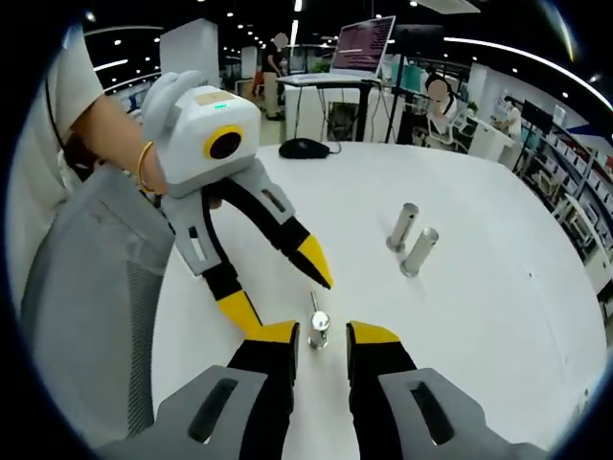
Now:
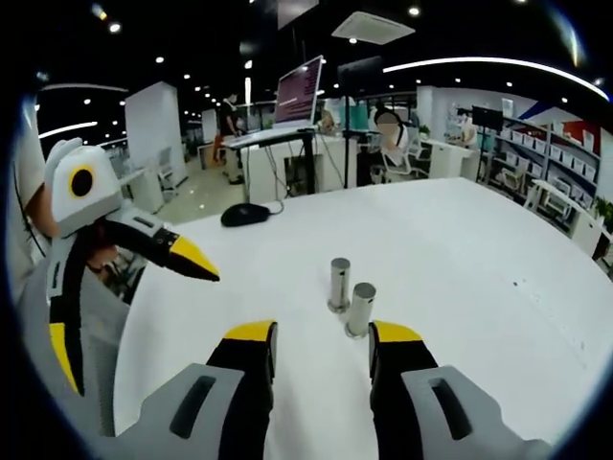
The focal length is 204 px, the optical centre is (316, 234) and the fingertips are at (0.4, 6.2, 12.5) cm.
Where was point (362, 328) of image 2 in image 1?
[415, 267]
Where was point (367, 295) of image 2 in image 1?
[433, 237]
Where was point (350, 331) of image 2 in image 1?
[405, 268]
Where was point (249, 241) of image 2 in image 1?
[310, 174]
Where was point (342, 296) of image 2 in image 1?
[402, 238]
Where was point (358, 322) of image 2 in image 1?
[415, 261]
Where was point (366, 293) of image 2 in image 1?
[432, 236]
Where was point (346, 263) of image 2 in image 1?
[415, 208]
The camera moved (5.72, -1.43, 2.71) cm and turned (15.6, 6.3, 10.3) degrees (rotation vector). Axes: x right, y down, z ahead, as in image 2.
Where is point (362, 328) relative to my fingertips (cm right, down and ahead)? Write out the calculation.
Same point in image 1: (415, 267)
Lens distortion: too large to triangulate
Estimated depth ≈ 17.9 cm
Right of the camera ≈ 4.4 cm
Down from the camera ≈ 9.1 cm
From the fingertips = (right, down, depth) − fingertips = (4.4, 9.1, 17.9) − (0.4, 6.2, 12.5) = (4.0, 2.9, 5.4) cm
If I closed now, would that point be between the fingertips? no
